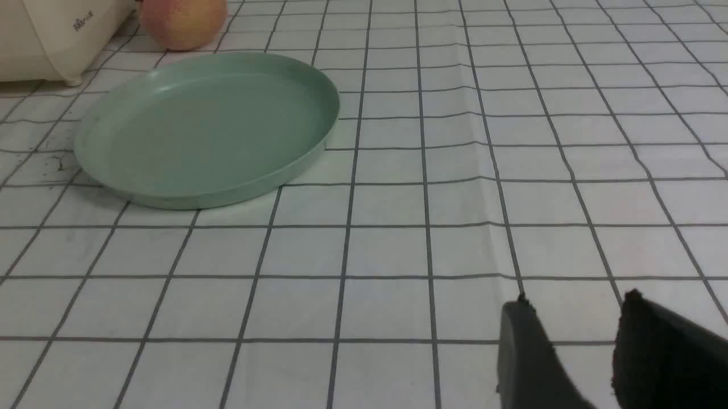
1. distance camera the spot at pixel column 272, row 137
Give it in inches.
14.6 inches.
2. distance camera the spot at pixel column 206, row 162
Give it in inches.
13.9 inches.
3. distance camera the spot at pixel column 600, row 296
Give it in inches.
10.2 inches.
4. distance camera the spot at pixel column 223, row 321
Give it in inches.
10.3 inches.
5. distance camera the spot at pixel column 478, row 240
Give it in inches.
11.5 inches.
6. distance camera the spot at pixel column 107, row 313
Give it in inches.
10.6 inches.
